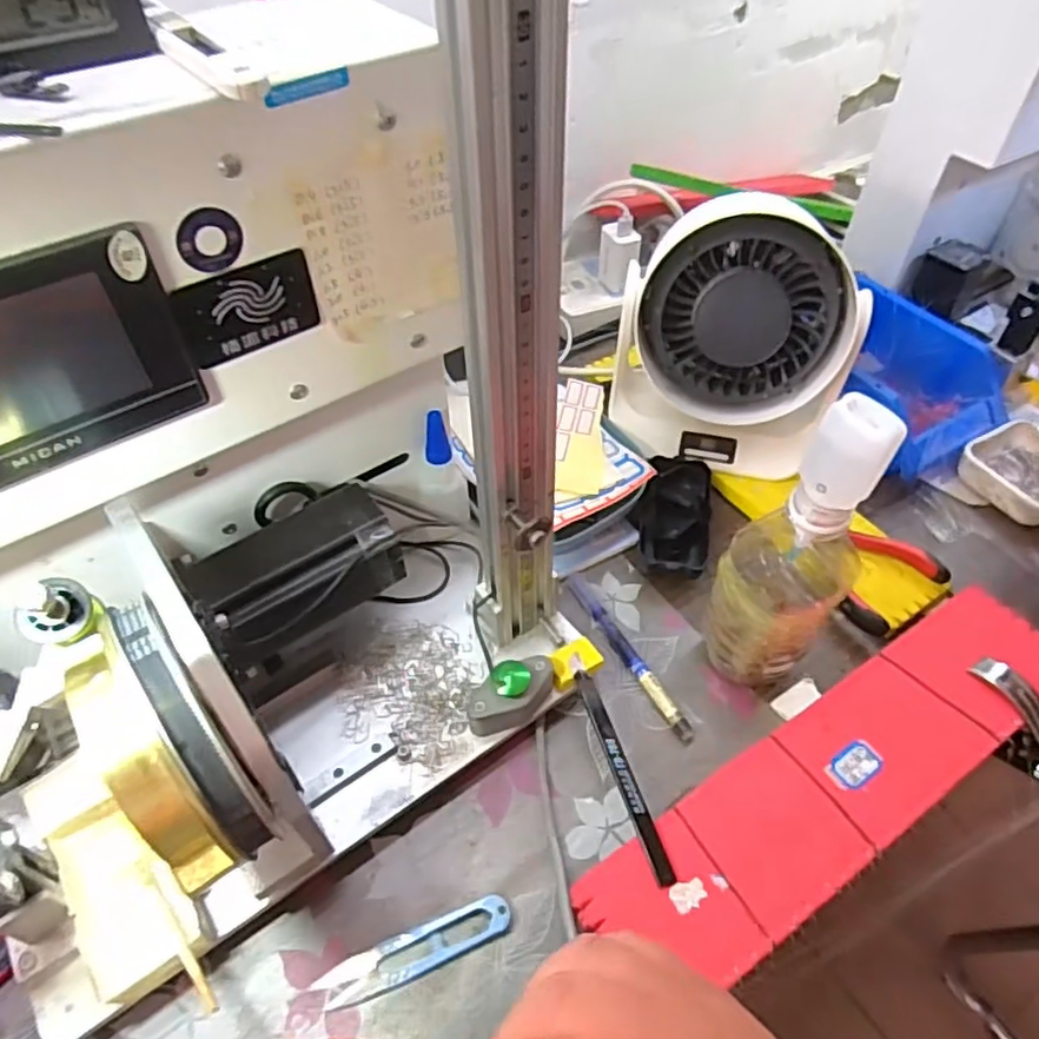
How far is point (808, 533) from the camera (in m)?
0.386
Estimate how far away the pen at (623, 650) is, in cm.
50.3
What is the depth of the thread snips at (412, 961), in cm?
39.2
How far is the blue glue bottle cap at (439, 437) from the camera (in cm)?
48.6
